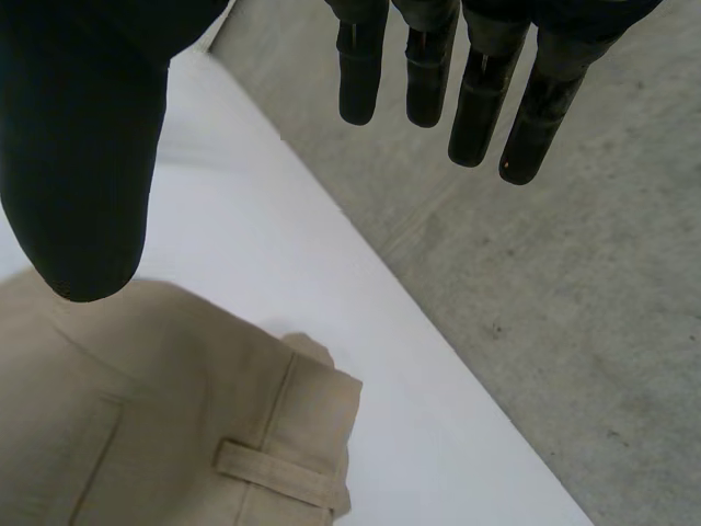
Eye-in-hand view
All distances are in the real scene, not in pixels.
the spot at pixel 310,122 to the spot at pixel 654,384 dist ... 0.669 meters.
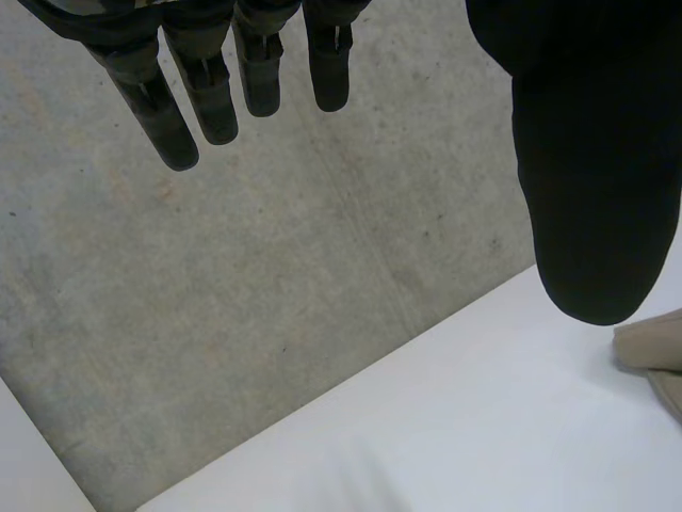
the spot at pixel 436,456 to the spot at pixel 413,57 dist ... 0.613 meters.
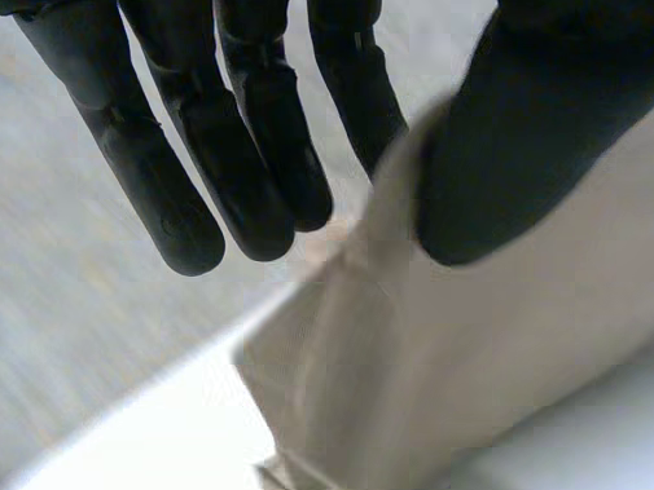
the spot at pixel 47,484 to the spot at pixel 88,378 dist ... 0.125 meters.
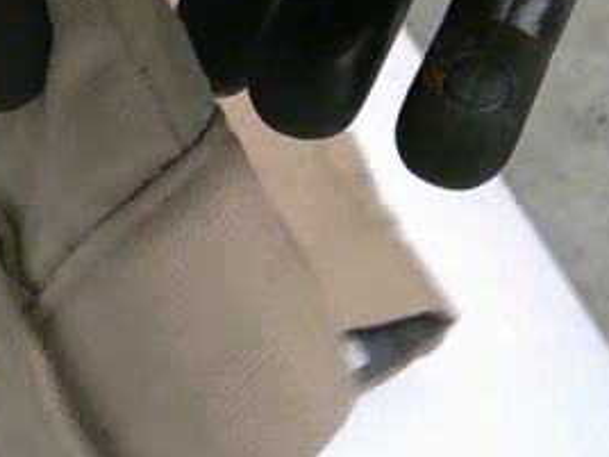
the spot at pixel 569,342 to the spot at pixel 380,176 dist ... 0.186 meters.
